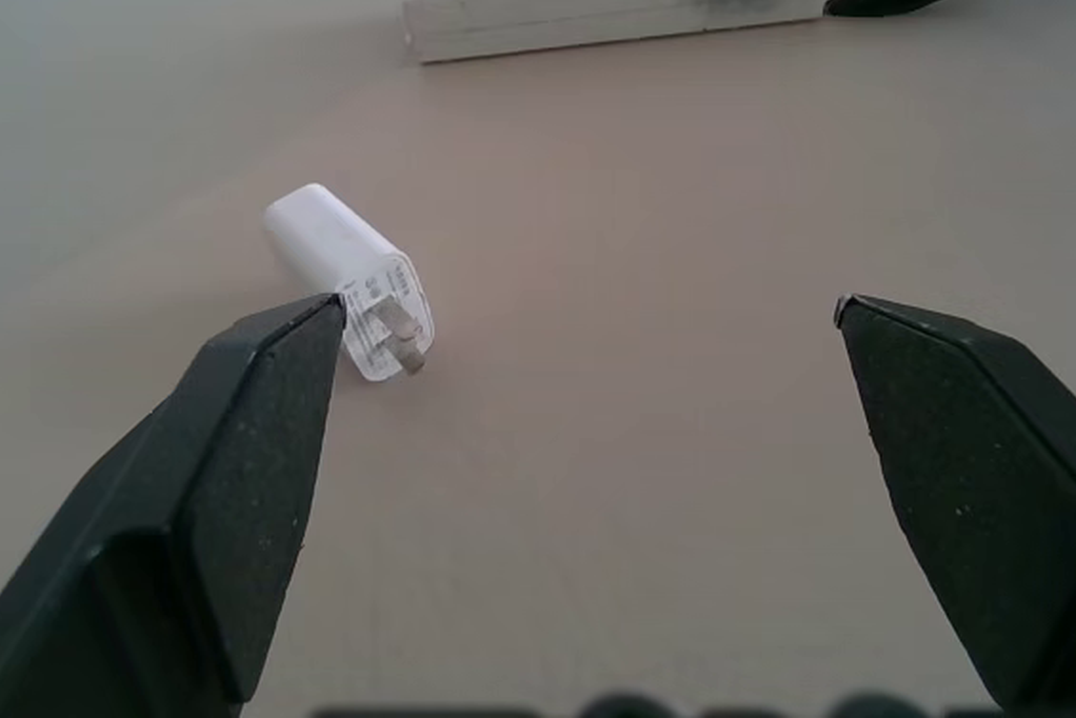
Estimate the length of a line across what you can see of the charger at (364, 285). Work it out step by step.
True span ≈ 6.1 cm
Edge pixels: (300, 189), (419, 368)
Span in the image = sqrt((419 - 300)^2 + (368 - 189)^2) = 215 px
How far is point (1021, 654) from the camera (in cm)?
6.7
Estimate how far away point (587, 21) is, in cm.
32.0
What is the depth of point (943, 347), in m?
0.08
